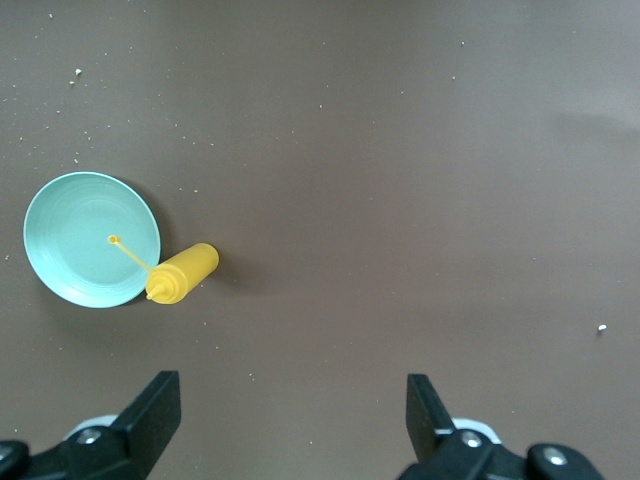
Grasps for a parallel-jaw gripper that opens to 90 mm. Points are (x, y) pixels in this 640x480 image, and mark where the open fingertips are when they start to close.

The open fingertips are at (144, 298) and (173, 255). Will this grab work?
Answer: Yes

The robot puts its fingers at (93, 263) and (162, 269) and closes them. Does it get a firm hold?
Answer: No

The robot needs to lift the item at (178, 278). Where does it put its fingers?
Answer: [[131, 273], [204, 289]]

